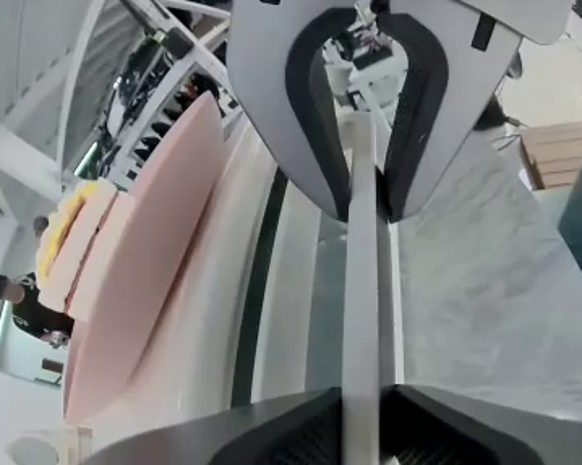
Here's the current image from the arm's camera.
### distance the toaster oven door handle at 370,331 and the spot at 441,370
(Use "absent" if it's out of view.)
About 8.7 inches.

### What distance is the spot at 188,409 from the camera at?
About 4.4 inches.

